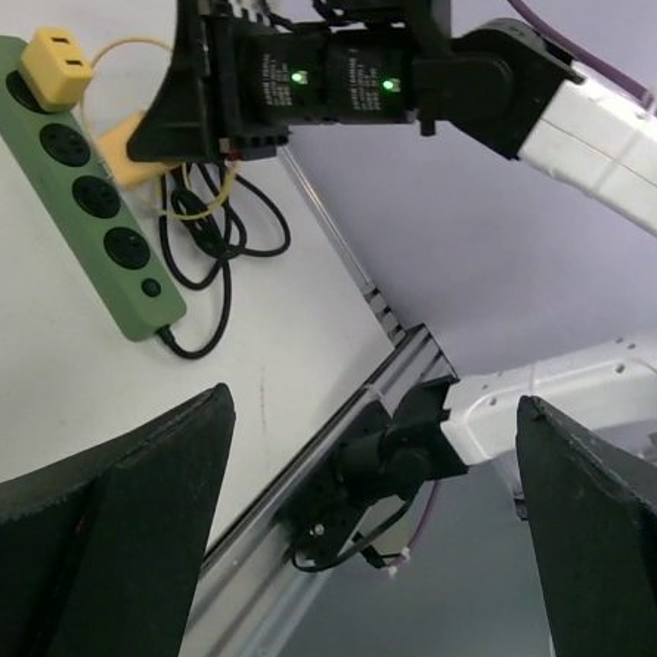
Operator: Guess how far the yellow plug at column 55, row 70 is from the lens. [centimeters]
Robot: 40.7 centimeters
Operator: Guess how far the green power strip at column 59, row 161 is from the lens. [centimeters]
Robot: 43.1 centimeters
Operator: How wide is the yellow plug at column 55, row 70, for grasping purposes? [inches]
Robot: 1.8 inches
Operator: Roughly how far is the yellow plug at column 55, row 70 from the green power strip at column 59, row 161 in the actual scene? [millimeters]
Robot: 64 millimeters
